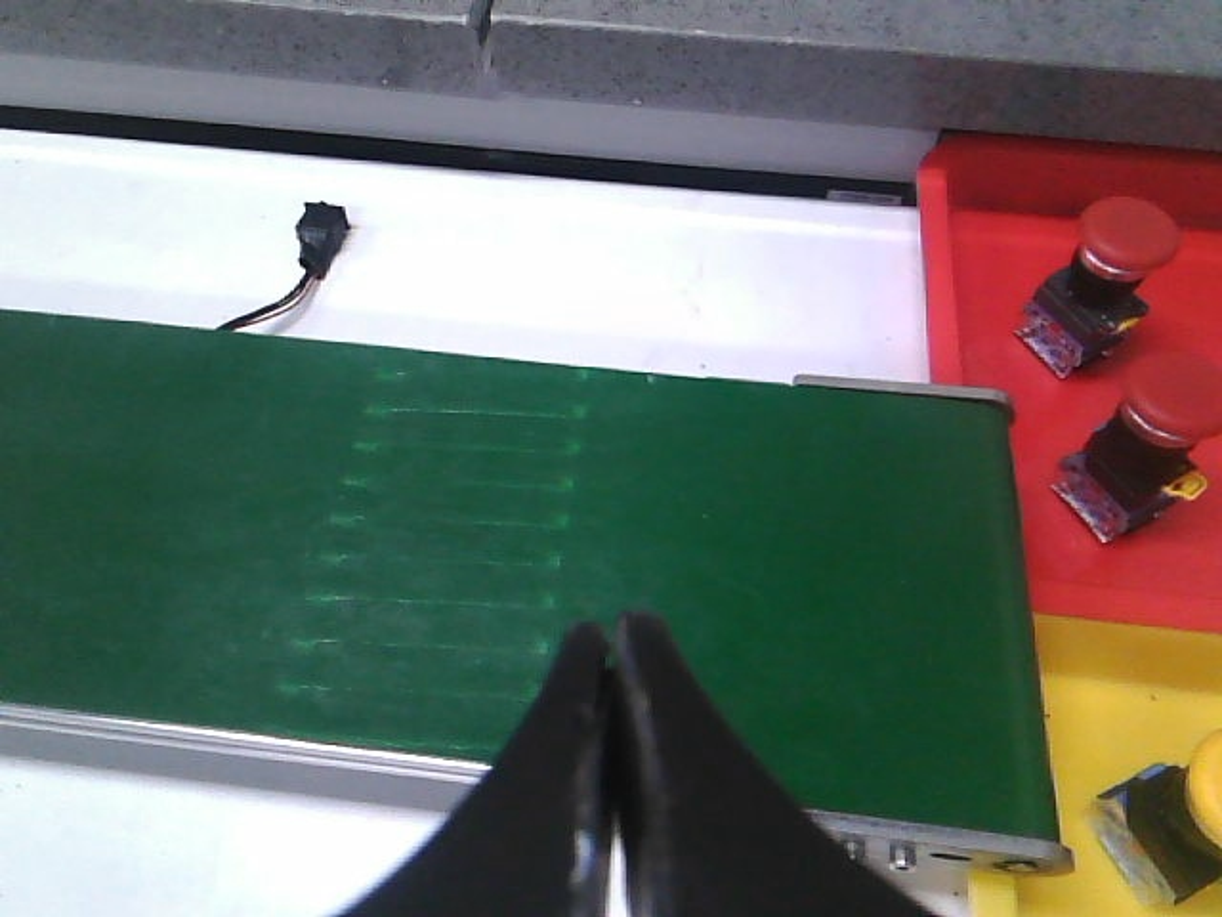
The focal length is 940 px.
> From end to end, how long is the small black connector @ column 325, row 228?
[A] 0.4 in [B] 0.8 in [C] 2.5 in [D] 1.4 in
[D] 1.4 in
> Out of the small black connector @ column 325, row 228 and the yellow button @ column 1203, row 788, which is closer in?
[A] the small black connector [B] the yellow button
[B] the yellow button
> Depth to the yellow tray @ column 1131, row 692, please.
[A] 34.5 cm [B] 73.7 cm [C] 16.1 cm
[A] 34.5 cm
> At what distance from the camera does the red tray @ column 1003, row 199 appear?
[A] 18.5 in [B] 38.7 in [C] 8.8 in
[A] 18.5 in
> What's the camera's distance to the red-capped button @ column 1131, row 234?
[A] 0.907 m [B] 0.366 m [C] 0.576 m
[B] 0.366 m
